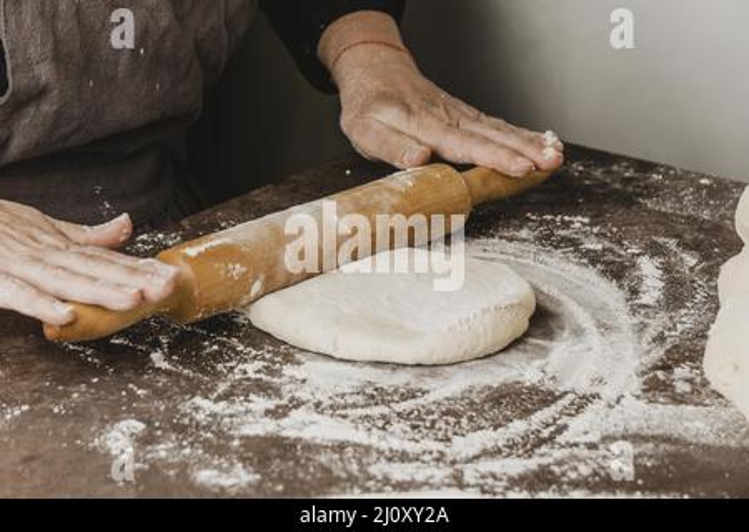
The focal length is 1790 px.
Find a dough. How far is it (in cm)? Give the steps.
Location: (400, 313)
Opposite edges: (250, 316), (533, 310)
Size in pixels = √((533 − 250)² + (316 − 310)²) = 283 px
True size ≈ 21.2 cm
Distance = focal length × true size / size in pixels = 1790 × 21.2 / 283 = 134.1 cm
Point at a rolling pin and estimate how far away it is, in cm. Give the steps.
Location: (268, 240)
Opposite edges: (49, 334), (548, 175)
Size in pixels = √((548 − 49)² + (334 − 175)²) = 524 px
True size ≈ 40.3 cm
Distance = focal length × true size / size in pixels = 1790 × 40.3 / 524 = 137.7 cm
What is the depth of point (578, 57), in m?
1.96
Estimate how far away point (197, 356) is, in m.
1.32
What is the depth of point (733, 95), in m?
1.86
